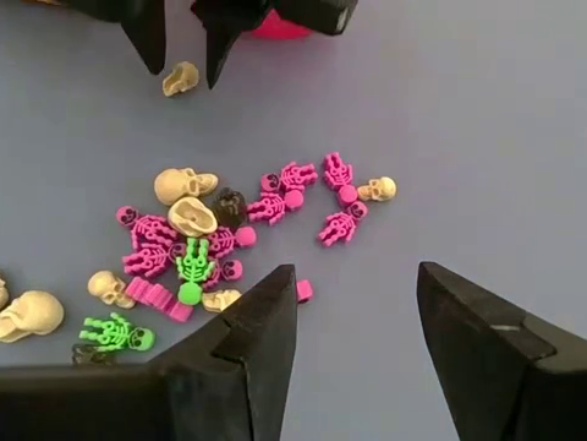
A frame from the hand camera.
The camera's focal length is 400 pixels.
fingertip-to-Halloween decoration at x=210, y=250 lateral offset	Left 2.7 inches
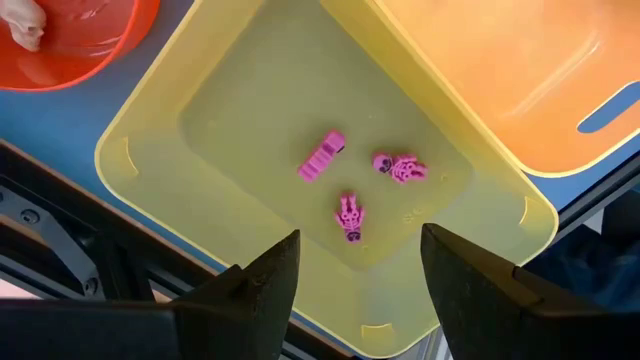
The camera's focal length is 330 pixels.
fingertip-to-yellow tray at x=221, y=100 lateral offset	Left 2.7 inches
